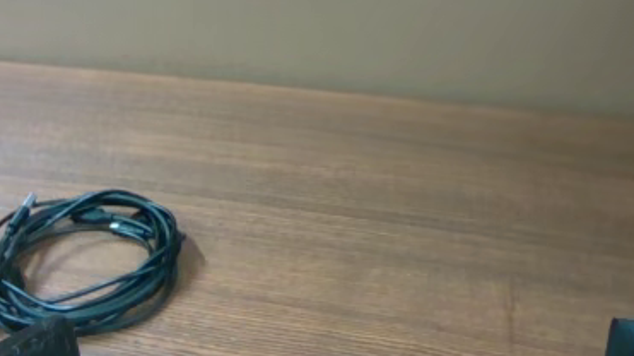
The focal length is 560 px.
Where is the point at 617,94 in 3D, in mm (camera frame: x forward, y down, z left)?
(586, -91, -332)

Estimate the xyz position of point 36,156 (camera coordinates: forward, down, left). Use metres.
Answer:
(0.504, -0.020, 0.247)

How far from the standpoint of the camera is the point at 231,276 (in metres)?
0.38

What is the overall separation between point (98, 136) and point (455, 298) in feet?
1.20

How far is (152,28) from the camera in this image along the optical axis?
0.65m

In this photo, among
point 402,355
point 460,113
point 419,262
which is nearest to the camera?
point 402,355

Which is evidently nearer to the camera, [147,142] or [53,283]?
[53,283]

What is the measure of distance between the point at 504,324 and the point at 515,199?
14.3cm

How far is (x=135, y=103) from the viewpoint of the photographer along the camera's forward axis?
1.961 ft

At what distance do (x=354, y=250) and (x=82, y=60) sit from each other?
0.47 metres

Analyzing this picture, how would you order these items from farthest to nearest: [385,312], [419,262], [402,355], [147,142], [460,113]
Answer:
[460,113], [147,142], [419,262], [385,312], [402,355]

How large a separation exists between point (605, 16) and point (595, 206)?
0.738 feet

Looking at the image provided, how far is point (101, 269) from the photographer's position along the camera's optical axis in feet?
1.26

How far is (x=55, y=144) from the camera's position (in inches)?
20.66

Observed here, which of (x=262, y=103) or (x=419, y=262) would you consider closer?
(x=419, y=262)

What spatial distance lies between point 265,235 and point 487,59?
334 mm

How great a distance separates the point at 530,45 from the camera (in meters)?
0.57

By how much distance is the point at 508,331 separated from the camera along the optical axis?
338 millimetres

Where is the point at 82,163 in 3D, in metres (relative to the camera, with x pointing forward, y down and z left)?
(0.496, -0.013, 0.204)

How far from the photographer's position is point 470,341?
331 mm

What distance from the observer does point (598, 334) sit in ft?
1.10

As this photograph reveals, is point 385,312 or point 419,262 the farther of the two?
point 419,262

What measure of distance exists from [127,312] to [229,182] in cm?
15.4
